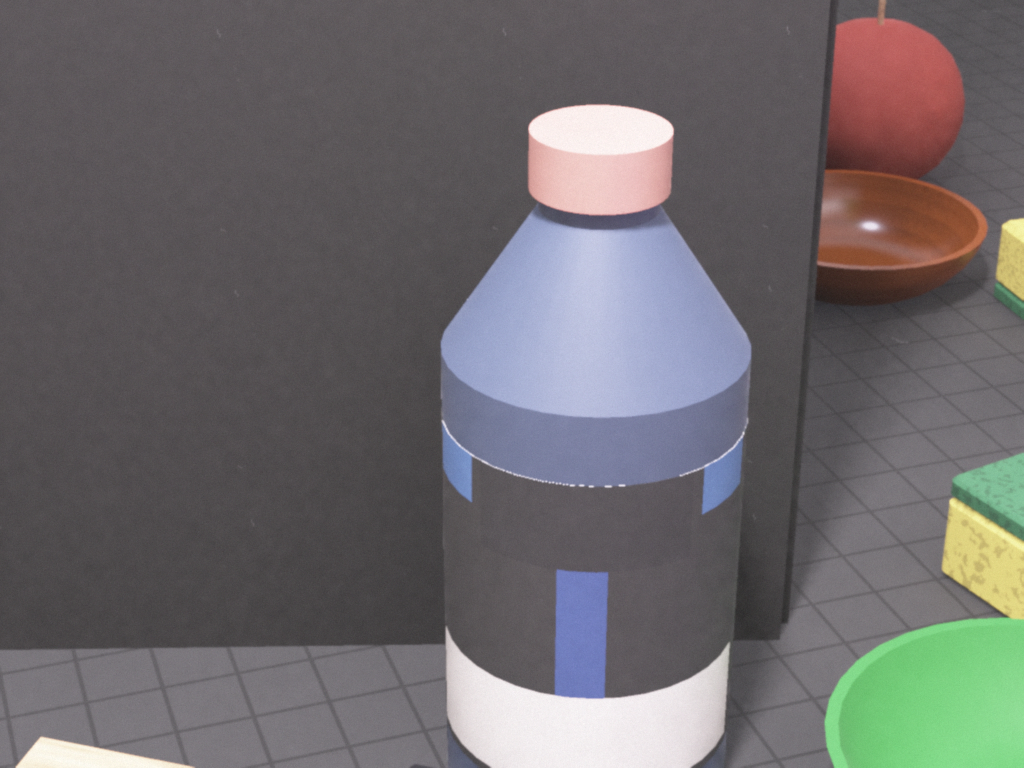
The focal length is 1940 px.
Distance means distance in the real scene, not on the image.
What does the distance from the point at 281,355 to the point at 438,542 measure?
0.219ft

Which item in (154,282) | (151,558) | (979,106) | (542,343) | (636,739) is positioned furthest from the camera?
(979,106)

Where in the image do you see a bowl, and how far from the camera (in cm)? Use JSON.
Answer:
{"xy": [890, 236], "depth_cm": 75.3}

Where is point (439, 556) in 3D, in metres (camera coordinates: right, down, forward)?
(-0.019, 0.045, 0.509)

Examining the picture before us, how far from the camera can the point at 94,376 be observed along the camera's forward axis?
0.48 m

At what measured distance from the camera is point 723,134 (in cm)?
45.7

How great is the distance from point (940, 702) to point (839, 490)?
0.12 metres

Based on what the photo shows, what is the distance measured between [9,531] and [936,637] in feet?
0.78

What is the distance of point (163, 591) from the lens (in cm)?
51.1

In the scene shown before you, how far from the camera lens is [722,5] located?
17.43 inches

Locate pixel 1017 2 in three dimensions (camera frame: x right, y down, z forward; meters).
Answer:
(0.278, -0.210, 1.065)

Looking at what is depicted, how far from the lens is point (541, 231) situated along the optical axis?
405 mm

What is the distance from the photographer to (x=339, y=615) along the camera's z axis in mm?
516

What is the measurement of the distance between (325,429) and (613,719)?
11.1 cm

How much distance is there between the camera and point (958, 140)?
87.1 centimetres

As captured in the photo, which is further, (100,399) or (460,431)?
(100,399)

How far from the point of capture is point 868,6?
1058mm
